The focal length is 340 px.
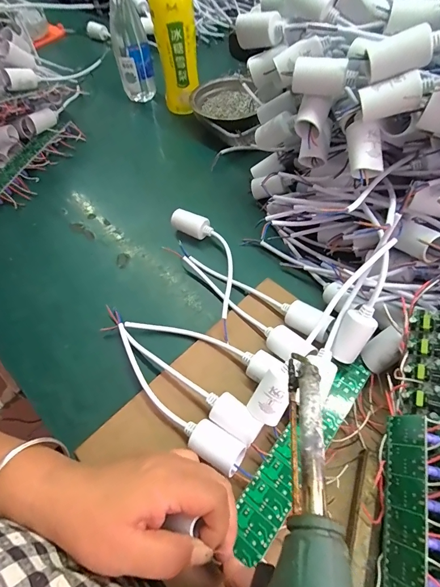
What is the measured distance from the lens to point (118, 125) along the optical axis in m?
0.623

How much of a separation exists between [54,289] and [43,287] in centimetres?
1.5

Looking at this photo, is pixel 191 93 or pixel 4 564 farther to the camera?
pixel 191 93

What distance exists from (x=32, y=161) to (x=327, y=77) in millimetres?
456

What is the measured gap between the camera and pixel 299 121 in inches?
12.32

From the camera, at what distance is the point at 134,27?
0.571 metres

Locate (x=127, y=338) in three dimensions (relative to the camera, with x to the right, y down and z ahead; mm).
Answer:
(-98, 47, 362)

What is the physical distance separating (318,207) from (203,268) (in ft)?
0.487

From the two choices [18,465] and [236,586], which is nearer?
[236,586]

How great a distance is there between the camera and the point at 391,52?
25.2 centimetres

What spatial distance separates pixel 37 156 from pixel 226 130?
0.989 feet

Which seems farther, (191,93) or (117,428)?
(191,93)

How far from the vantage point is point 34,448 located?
243 millimetres

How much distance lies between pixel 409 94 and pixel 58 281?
15.97 inches

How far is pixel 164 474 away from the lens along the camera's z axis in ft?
0.719

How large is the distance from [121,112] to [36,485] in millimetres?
622

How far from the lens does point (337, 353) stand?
0.307 metres

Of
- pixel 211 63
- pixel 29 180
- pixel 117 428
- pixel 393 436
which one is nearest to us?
pixel 393 436

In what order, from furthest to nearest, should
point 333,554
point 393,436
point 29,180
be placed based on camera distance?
point 29,180, point 393,436, point 333,554

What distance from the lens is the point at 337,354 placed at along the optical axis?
0.307 meters

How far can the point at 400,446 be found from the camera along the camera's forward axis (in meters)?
0.254

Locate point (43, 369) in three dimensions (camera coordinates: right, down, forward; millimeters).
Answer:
(-185, 80, 361)

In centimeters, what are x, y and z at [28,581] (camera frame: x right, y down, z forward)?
(-9.8, 14.7, 17.6)
